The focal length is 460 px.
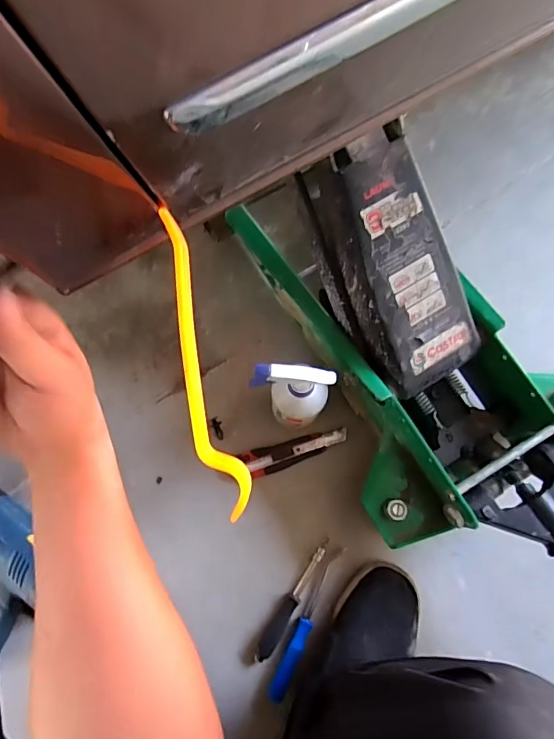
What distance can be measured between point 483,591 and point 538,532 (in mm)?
170

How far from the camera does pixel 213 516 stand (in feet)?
2.195

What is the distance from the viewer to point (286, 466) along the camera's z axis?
680mm

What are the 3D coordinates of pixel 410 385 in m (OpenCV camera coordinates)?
(0.165, 0.020, 0.572)

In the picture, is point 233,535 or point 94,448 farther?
point 233,535

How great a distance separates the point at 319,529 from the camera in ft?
2.163

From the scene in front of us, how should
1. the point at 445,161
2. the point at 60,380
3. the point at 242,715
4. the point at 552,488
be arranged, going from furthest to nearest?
the point at 445,161
the point at 242,715
the point at 552,488
the point at 60,380

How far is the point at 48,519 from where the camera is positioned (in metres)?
0.320

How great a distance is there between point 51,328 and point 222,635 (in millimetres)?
512

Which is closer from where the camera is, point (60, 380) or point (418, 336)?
point (60, 380)

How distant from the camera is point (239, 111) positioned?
0.223 m

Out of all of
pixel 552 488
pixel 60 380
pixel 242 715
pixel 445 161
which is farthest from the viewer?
pixel 445 161

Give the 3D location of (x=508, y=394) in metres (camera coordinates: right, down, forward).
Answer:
(0.311, 0.034, 0.623)

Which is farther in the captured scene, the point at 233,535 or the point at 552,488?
the point at 233,535

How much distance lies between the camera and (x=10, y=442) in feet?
1.057

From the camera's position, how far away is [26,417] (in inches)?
12.21

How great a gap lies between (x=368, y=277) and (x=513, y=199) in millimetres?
502

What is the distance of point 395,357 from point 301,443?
217 mm

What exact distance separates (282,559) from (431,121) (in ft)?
2.659

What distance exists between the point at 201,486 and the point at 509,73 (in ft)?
3.198

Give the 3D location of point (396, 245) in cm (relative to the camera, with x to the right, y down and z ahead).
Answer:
(13.2, -13.7, 51.4)

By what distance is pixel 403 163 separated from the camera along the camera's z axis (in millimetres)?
489

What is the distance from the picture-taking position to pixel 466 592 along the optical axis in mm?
647
